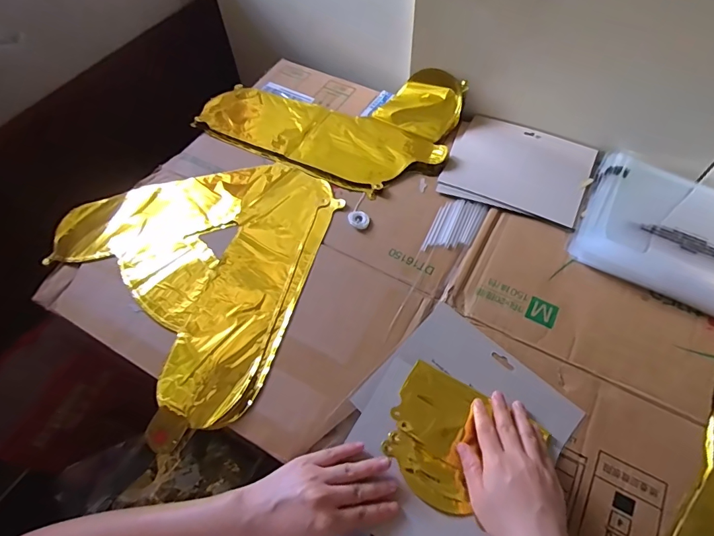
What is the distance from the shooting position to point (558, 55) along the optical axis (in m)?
0.62

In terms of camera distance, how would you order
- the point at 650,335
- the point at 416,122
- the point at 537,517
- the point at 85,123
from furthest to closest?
the point at 85,123
the point at 416,122
the point at 650,335
the point at 537,517

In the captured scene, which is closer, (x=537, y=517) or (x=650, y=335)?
(x=537, y=517)

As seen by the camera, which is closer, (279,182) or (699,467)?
(699,467)

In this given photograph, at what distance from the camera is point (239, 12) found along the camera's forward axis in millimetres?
1010

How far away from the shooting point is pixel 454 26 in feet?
2.08

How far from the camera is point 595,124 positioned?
652 millimetres

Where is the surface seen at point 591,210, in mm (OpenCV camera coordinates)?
(324, -80, 601)

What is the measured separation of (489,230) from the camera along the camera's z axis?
60.1cm

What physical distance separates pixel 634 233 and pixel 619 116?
0.618 feet

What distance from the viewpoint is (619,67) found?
600 millimetres

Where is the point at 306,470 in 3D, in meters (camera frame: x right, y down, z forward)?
(-0.050, 0.199, 0.428)

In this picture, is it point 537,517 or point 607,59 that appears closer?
point 537,517

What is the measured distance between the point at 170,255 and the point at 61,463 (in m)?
0.73

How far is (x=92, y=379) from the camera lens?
3.308ft

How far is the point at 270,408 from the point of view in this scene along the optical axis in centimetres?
48.7

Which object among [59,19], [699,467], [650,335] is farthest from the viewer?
[59,19]

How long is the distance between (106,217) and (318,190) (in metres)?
0.32

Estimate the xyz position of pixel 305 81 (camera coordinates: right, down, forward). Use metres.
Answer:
(-0.095, -0.342, 0.800)

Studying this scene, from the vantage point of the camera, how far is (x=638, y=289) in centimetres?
54.2

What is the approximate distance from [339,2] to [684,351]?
1103mm

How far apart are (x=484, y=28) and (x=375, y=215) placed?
1.019ft

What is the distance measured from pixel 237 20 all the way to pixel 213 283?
0.75 meters
